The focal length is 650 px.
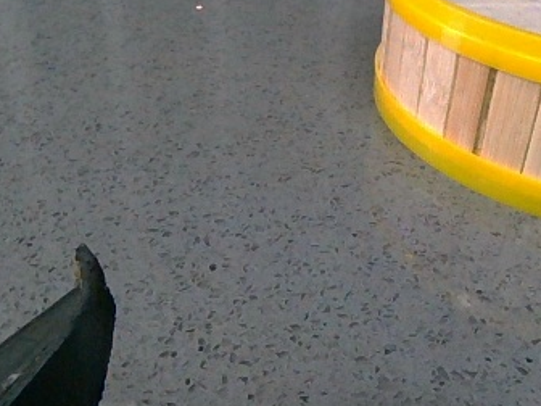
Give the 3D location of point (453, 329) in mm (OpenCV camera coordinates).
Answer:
(54, 37, 188)

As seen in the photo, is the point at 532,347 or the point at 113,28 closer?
the point at 532,347

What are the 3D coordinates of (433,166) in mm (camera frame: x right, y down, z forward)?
(67, -15, 259)

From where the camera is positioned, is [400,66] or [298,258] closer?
[298,258]

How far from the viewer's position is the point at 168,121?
29.3 centimetres

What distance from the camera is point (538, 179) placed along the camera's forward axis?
227 millimetres

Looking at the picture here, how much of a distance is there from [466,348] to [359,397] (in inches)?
1.40

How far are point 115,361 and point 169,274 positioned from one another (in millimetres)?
36

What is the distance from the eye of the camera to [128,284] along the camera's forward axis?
0.205 m

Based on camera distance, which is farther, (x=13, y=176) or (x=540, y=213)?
(x=13, y=176)

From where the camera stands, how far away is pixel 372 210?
0.776 ft

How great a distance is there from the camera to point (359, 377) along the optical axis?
175mm

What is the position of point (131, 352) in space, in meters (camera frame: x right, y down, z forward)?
(-0.038, 0.041, 0.183)

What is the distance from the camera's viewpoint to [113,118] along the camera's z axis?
0.294 m

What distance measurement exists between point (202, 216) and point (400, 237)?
7.1 centimetres

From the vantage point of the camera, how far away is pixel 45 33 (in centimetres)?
38.3

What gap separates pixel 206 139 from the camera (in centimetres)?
27.9

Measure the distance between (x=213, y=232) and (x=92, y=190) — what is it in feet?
0.175

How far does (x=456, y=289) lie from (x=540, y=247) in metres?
0.041

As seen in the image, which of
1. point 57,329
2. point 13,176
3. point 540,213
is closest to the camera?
point 57,329

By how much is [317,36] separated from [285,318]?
0.237 metres

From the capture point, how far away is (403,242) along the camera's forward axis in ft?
0.726

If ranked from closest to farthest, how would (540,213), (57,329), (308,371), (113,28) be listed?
(57,329), (308,371), (540,213), (113,28)
